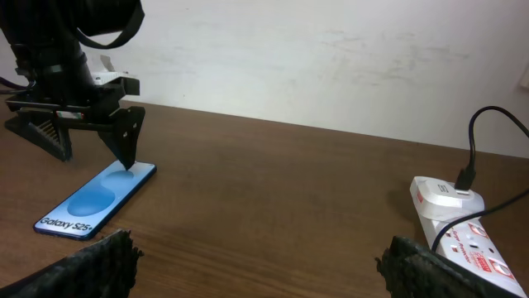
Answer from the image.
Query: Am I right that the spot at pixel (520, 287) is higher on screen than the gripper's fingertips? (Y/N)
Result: N.
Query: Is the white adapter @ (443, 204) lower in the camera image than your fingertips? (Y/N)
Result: N.
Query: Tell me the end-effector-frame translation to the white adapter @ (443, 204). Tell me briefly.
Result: You'd move 215 millimetres right, 121 millimetres down and 191 millimetres forward.
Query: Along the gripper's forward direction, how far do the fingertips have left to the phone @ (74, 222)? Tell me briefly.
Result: 179 millimetres ahead.
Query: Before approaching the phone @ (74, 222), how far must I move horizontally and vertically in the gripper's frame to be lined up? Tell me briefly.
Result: Shift 225 millimetres left and 141 millimetres down.
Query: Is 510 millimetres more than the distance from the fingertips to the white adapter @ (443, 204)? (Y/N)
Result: Y
